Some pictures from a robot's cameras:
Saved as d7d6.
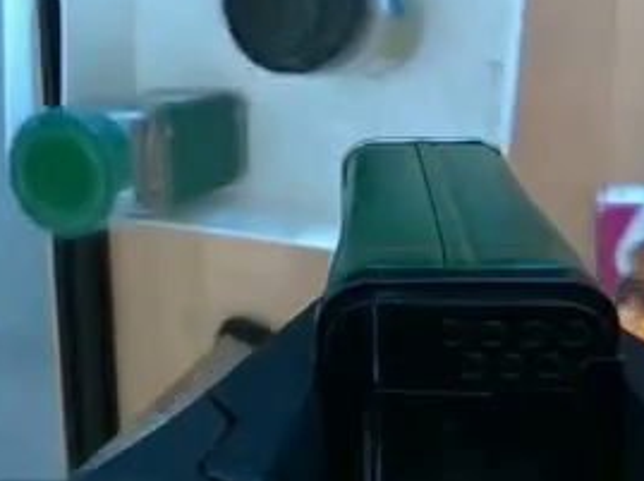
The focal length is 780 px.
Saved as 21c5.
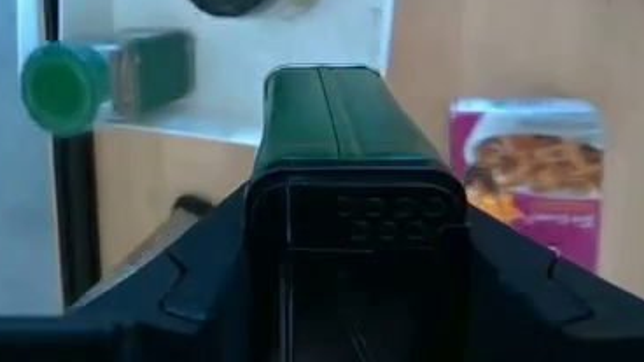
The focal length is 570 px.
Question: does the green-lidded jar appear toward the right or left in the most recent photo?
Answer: left

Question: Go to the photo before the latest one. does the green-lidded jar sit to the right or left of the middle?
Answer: left

